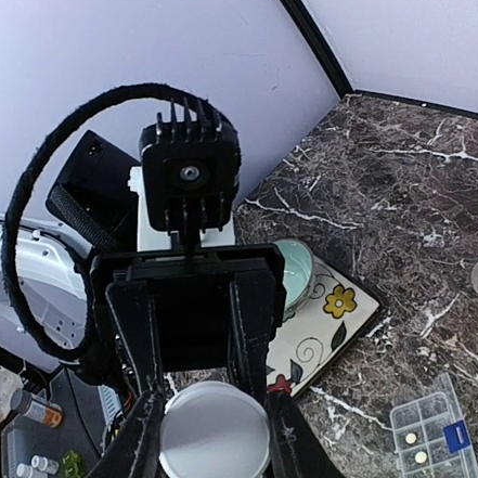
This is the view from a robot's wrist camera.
**Question:** Compared with the white cap near 215,429, does the blue latch near 457,439 need the focus ring turned more toward infinity?
**Answer:** yes

**Question:** From the camera's view, is the claim 'the blue latch near 457,439 is not left of the white cap near 215,429' mistaken?
**Answer:** no

**Question:** At a constant speed, which of the blue latch near 457,439 or the white cap near 215,429 would the camera reach sooner if heading straight for it?
**Answer:** the white cap

**Question:** If objects are stored in an array ordered by image column, with index 0 at the left, which gets index 0: the white cap near 215,429 or the blue latch near 457,439?
**Answer:** the white cap

